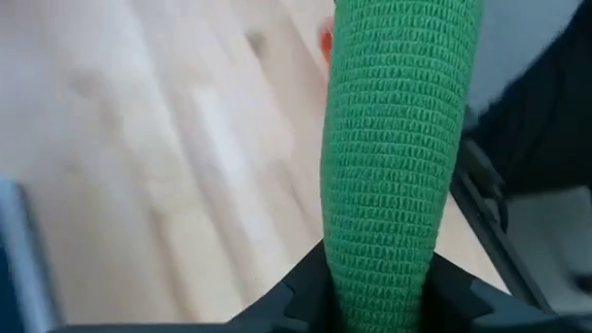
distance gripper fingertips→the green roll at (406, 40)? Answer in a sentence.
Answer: Measured from the fingertips, the green roll at (406, 40) is 6.4 cm away.
